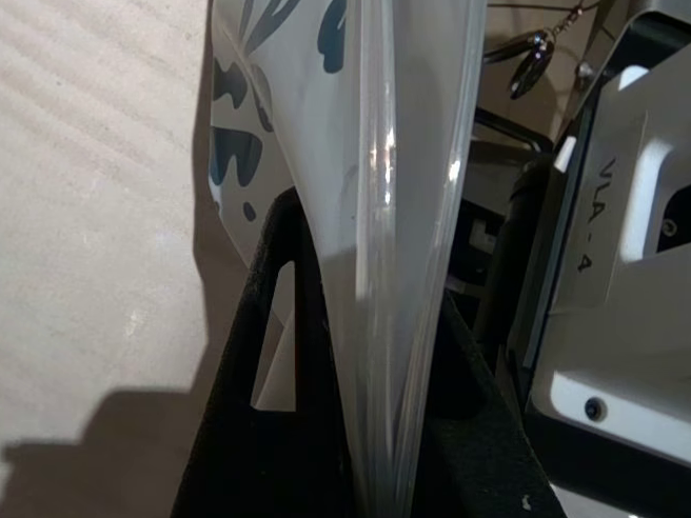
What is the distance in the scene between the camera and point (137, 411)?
0.193 m

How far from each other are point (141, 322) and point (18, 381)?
0.037 meters

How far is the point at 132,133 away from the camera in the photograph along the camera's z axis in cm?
20.5

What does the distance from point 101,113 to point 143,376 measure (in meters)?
0.081

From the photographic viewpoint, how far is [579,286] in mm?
348

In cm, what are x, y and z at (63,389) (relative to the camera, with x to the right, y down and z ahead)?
(-8.0, 3.7, 18.7)

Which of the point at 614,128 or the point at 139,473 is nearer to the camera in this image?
the point at 139,473

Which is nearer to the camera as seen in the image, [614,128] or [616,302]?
[616,302]

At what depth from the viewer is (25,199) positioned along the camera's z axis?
193 mm

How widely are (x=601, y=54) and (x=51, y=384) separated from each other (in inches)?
14.24

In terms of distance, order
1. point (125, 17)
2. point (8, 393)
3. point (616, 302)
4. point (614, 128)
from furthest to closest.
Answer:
point (614, 128), point (616, 302), point (125, 17), point (8, 393)

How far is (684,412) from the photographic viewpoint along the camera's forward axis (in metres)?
0.321

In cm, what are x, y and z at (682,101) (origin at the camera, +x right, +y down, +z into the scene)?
(15.0, -7.1, 32.0)

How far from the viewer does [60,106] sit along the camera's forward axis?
20.0 cm

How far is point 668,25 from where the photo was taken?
39.7cm

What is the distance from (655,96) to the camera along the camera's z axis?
1.125 feet

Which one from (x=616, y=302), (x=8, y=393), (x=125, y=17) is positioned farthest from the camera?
(x=616, y=302)

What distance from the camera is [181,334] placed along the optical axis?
20.0cm

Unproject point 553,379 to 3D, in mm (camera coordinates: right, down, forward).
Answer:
(98, 57, 341)

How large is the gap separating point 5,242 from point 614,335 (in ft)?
0.801

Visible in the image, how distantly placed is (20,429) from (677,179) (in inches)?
12.63

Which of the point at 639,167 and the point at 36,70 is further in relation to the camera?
the point at 639,167

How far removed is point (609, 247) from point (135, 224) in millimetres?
228
